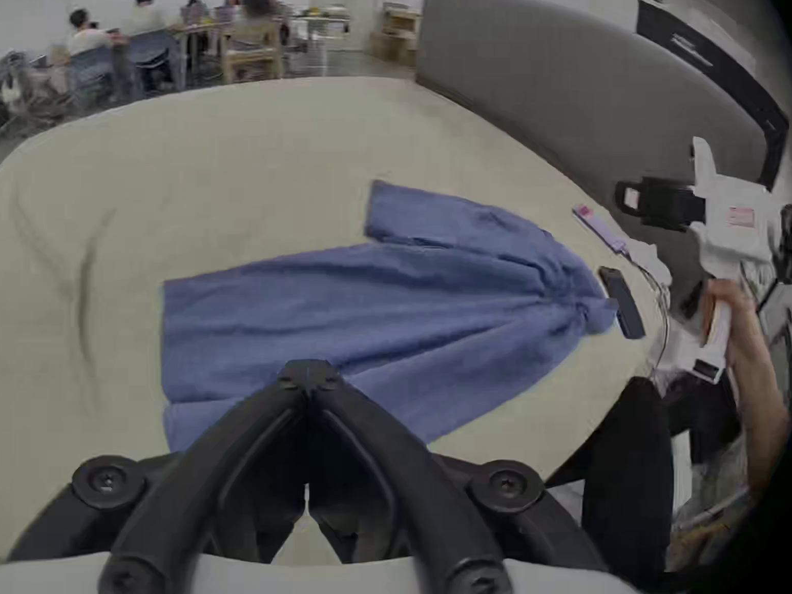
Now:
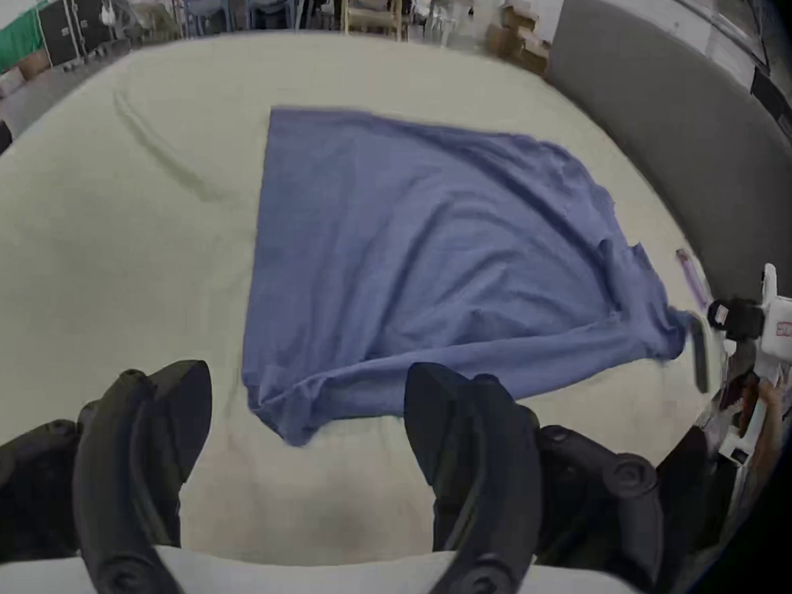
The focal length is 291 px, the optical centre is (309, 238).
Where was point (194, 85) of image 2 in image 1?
[74, 180]
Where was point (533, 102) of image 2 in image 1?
[402, 110]
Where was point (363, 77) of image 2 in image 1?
[224, 135]
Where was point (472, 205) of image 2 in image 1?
[319, 251]
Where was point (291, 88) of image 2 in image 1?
[156, 167]
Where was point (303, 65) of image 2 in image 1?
[170, 135]
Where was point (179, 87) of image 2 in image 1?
[61, 183]
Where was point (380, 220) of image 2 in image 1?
[228, 293]
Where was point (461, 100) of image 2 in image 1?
[321, 134]
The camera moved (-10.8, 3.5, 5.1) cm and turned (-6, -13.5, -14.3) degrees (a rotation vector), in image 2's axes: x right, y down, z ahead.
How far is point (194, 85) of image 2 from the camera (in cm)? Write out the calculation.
In image 1: (74, 180)
Lens distortion: too large to triangulate
Depth ≈ 62.3 cm
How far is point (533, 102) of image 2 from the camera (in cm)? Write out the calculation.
In image 1: (402, 110)
Lens distortion: too large to triangulate
Depth ≈ 69.5 cm
